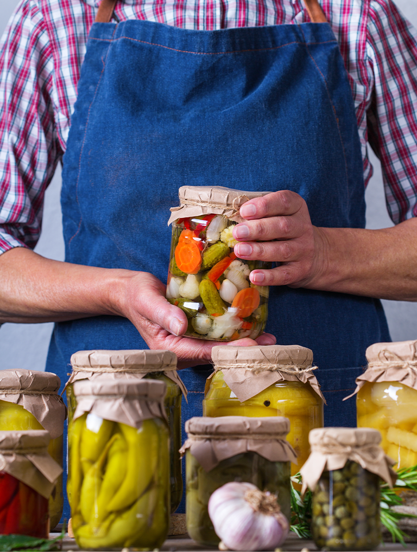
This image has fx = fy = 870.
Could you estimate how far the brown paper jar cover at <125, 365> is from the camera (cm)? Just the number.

64.6

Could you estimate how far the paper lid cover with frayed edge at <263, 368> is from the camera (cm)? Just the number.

68.9

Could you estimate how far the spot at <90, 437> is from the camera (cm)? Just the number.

58.9

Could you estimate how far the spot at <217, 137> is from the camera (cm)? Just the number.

101.1

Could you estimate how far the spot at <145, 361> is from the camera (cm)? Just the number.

65.5

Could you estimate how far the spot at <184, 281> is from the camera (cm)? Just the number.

81.7

